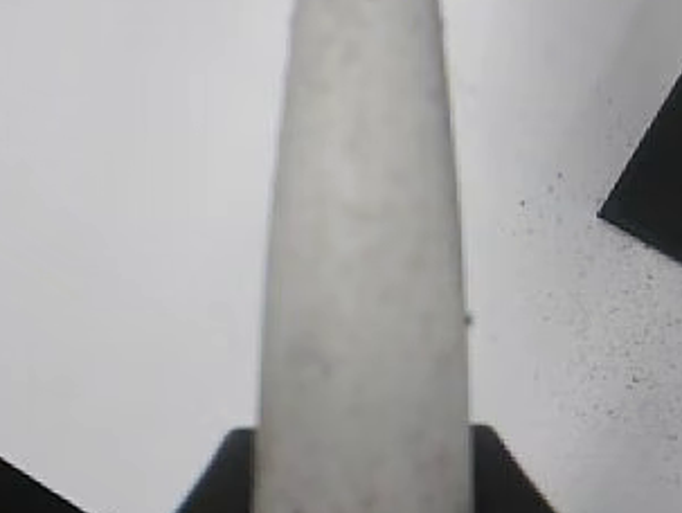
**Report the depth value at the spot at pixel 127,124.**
34.5 centimetres

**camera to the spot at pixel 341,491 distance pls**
8.6 centimetres

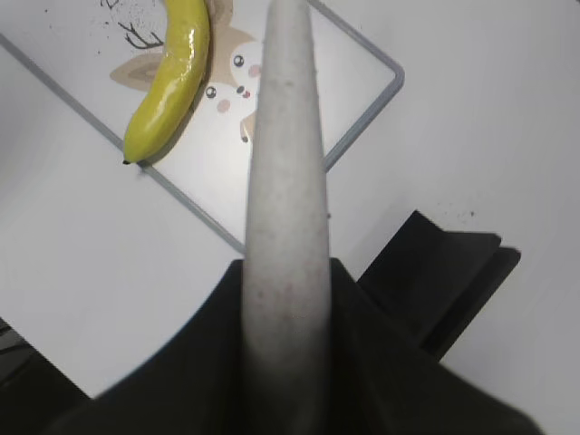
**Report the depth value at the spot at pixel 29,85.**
42.2 centimetres

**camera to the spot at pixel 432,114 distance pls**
39.5 centimetres

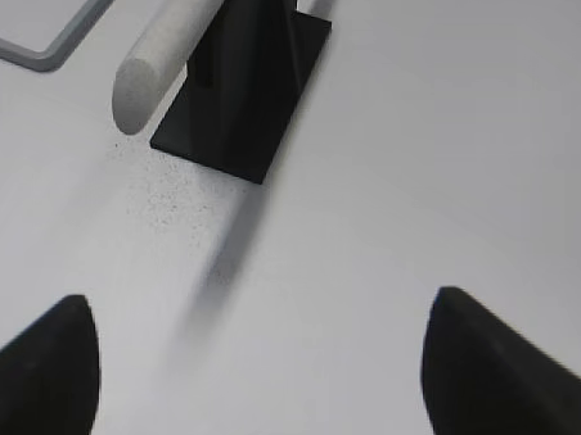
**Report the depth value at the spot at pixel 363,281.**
37.4 centimetres

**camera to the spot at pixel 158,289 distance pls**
35.9 centimetres

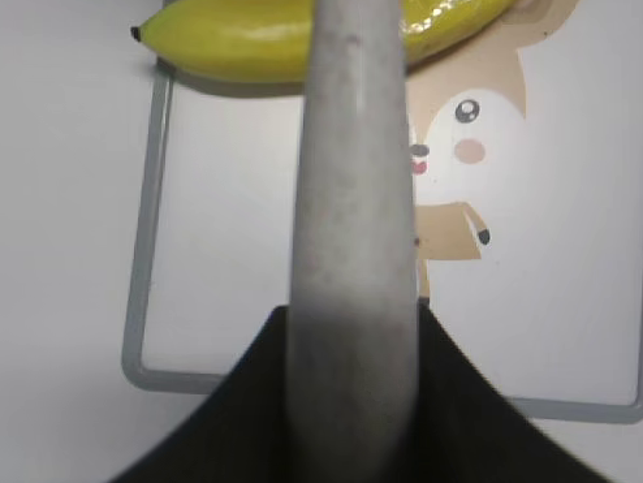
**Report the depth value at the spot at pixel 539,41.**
27.0 centimetres

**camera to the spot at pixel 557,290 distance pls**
26.7 centimetres

